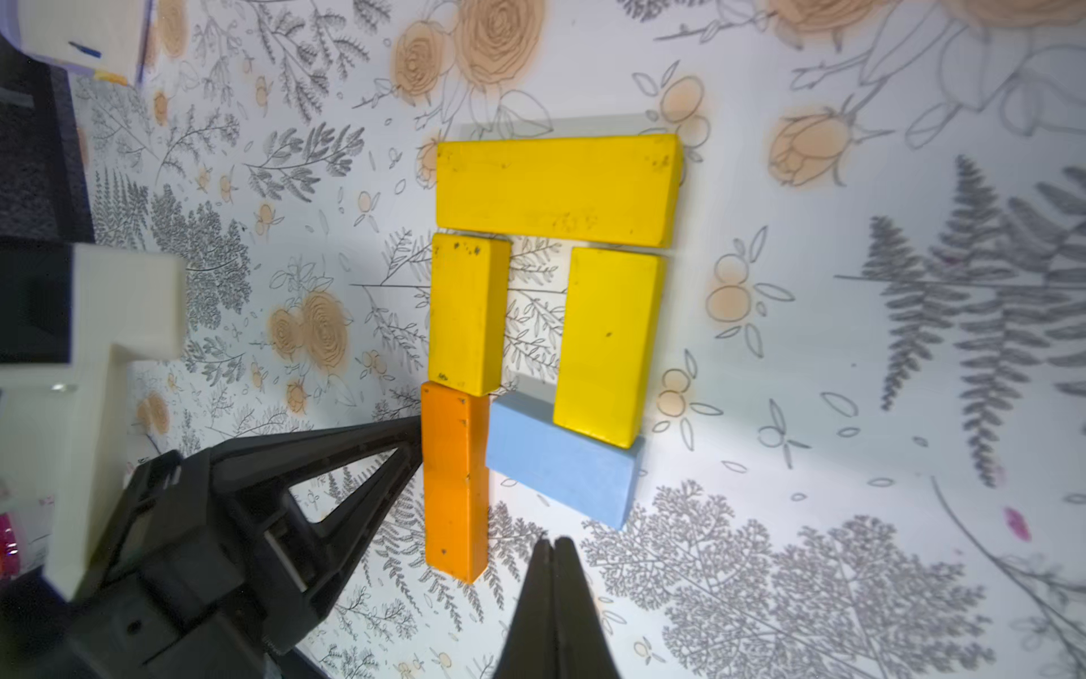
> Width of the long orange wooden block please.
31 millimetres
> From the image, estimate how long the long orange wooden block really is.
87 millimetres
